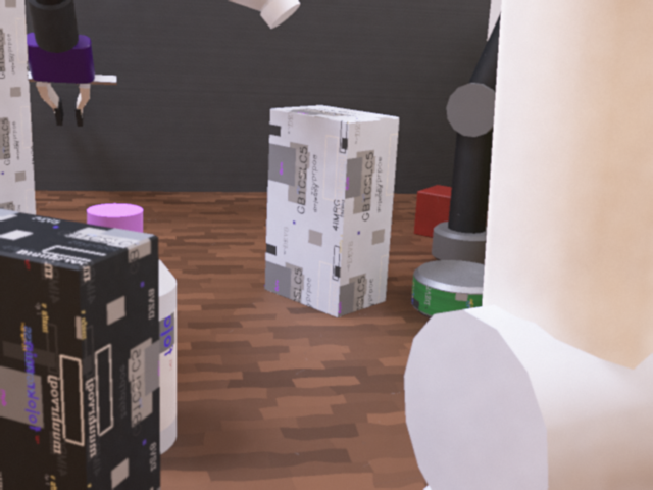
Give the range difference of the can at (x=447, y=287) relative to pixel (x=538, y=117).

392 millimetres.

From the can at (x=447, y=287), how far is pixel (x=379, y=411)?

182 millimetres.

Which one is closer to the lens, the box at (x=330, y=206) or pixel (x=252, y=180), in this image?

The box at (x=330, y=206).

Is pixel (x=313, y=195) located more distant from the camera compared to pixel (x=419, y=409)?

Yes.

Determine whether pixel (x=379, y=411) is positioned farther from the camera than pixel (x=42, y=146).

No.

